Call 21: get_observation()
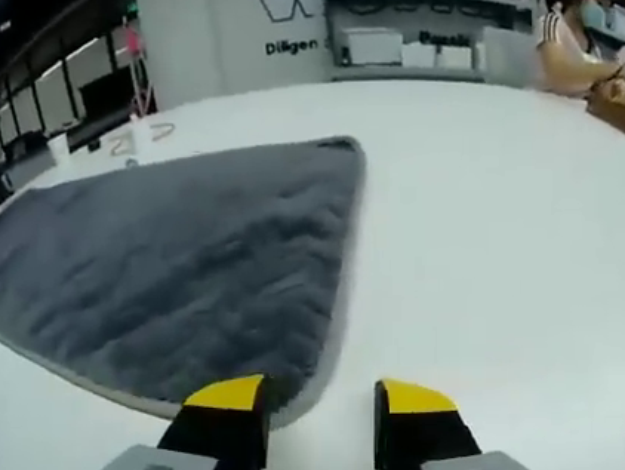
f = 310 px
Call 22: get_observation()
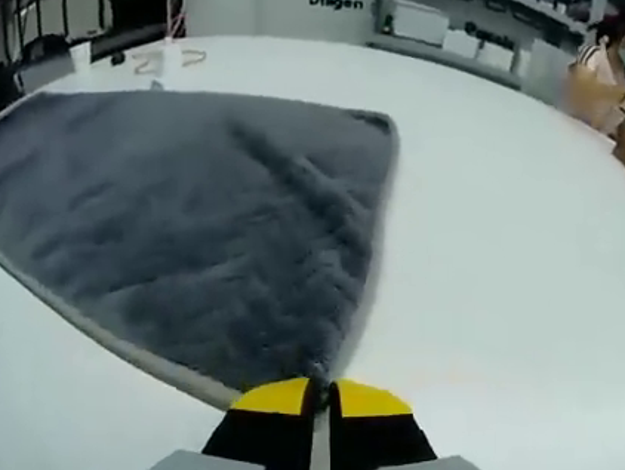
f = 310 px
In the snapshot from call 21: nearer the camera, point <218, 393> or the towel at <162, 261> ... point <218, 393>
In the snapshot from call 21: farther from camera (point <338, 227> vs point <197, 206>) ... point <197, 206>
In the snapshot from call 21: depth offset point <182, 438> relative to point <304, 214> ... -0.18 m
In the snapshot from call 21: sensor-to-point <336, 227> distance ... 0.22 m
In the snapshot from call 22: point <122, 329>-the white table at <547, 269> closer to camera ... point <122, 329>
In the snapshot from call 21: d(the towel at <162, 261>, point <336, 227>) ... 0.13 m
